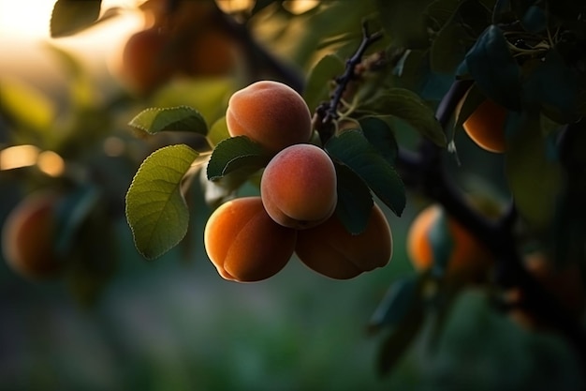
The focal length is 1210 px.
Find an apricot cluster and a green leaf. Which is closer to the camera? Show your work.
Apricot cluster: at (288, 199), depth: about 61.0 cm
Green leaf: at (532, 172), depth: about 71.8 cm
Compare the depths: 61.0 < 71.8
Closer: apricot cluster
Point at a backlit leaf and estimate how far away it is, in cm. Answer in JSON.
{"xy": [160, 200], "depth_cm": 65.1}
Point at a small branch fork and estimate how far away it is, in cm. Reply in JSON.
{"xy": [343, 84], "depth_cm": 68.8}
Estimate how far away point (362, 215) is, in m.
0.630
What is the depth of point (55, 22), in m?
0.752
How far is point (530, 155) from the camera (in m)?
0.699
